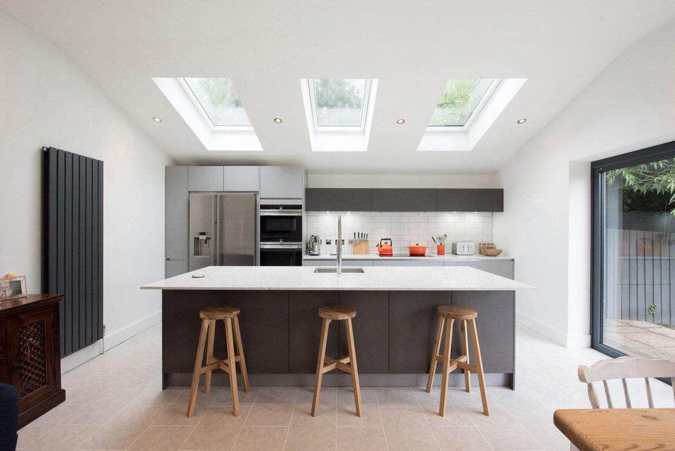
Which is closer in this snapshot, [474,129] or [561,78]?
[561,78]

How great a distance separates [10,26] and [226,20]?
1643 millimetres

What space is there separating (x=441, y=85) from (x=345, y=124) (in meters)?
1.59

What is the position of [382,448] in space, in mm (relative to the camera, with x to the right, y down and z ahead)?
(262, 1309, 1930)

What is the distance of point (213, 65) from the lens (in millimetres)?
3062

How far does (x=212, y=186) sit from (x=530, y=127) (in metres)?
4.33

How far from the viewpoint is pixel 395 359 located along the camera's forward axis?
2.66 metres

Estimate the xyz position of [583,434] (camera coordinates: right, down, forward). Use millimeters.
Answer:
(655, 556, 874)

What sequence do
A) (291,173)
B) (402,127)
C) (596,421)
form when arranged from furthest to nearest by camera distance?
1. (291,173)
2. (402,127)
3. (596,421)

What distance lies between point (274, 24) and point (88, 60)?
6.16 feet

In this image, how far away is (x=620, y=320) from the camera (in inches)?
131

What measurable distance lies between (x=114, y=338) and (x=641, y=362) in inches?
172

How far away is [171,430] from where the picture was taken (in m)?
2.11

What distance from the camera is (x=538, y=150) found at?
4.17 m

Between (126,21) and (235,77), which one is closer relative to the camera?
(126,21)

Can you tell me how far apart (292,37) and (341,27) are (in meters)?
0.42

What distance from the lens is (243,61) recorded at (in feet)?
9.87

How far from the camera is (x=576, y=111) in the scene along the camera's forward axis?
3490 millimetres

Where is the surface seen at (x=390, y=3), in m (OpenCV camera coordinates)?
(0.38, -1.59, 2.35)

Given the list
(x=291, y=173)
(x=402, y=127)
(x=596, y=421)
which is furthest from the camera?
(x=291, y=173)

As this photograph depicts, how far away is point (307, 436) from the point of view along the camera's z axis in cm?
204

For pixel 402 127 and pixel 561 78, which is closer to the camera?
pixel 561 78

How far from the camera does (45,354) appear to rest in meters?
2.38
